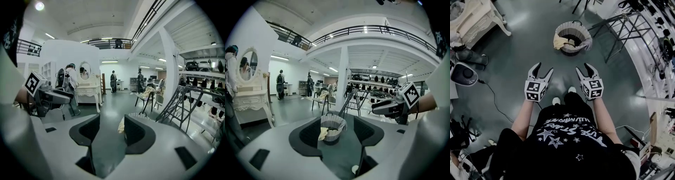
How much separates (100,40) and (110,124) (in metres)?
4.513

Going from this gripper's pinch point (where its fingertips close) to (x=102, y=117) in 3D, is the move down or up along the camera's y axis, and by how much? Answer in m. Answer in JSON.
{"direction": "down", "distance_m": 0.707}

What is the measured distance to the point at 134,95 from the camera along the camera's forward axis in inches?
113.27

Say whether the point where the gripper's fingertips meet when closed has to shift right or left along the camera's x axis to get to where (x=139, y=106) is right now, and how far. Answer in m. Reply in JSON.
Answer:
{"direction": "right", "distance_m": 0.940}

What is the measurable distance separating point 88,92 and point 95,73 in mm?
703

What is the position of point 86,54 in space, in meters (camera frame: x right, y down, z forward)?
(-0.901, -1.188, 1.551)

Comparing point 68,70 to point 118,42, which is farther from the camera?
point 118,42

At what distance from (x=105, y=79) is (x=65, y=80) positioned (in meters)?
3.615

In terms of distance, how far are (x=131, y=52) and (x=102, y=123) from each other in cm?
384.5

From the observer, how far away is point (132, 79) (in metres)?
4.468

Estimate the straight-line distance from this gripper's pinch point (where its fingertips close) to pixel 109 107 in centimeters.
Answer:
180.1

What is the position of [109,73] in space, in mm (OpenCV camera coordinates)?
(-269, -1322, 4386)

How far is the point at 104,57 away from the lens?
11.125 ft

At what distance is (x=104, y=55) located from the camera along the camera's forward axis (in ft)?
10.622

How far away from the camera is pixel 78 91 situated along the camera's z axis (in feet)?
4.445

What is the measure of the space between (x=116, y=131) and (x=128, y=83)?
4.159 metres

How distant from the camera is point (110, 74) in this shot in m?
4.407

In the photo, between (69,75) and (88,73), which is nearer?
(69,75)

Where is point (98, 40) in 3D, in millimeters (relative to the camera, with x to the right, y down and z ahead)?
(-942, -3275, 2874)

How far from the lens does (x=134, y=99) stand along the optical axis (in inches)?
92.74

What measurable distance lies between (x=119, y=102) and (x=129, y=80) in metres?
2.957

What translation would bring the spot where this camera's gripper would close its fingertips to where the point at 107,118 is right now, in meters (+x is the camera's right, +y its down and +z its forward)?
(-0.126, 0.713, 1.124)

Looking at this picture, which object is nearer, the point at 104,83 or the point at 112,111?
the point at 112,111

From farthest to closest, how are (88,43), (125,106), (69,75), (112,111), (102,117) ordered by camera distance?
(88,43) → (125,106) → (112,111) → (102,117) → (69,75)

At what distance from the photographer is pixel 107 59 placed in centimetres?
407.0

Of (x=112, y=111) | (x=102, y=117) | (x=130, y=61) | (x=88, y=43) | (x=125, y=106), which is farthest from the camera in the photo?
(x=130, y=61)

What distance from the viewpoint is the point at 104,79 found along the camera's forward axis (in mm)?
3284
